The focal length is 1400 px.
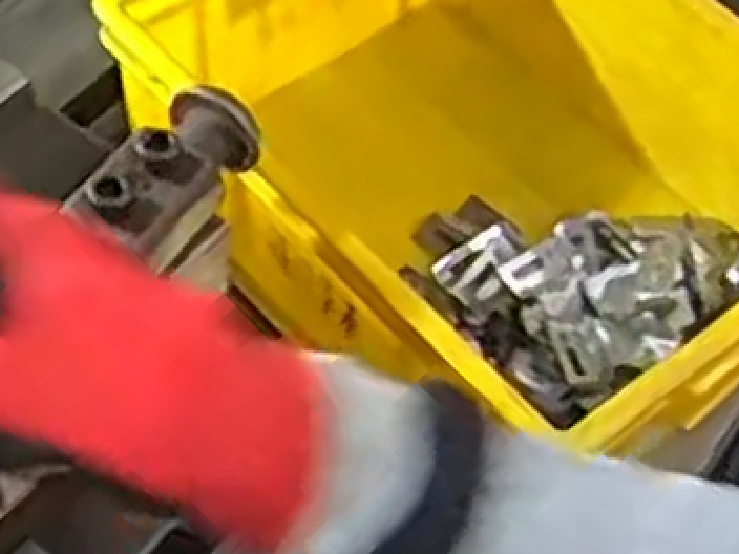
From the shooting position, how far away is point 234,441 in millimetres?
353

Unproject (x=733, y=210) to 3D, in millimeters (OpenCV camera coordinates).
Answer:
(207, -38, 783)

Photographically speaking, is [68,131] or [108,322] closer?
[108,322]

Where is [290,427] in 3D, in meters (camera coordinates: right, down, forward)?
(-0.020, 0.038, 0.355)

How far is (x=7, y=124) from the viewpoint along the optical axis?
0.62 meters

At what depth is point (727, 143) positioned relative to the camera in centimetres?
75.0

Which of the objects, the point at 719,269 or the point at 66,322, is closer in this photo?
the point at 66,322

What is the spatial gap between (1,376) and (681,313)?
0.43 metres

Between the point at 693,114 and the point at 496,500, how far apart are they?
16.84 inches

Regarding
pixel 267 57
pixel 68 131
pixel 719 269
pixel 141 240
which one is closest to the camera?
pixel 141 240

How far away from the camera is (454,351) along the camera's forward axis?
1.930ft

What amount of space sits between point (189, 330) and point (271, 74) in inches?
19.03

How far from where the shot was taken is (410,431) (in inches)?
14.48

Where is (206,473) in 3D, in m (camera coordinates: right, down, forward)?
(-0.040, 0.049, 0.353)

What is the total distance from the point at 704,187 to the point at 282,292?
0.25 metres

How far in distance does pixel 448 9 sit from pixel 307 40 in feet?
0.36

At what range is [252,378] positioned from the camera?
35.4 centimetres

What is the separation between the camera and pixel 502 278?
2.349 feet

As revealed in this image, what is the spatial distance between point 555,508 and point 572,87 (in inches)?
20.15

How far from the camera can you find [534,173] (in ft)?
2.68

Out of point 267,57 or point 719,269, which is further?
point 267,57

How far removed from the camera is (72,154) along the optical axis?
2.064 ft

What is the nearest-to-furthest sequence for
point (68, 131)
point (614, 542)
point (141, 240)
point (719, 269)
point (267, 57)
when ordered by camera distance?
point (614, 542) < point (141, 240) < point (68, 131) < point (719, 269) < point (267, 57)
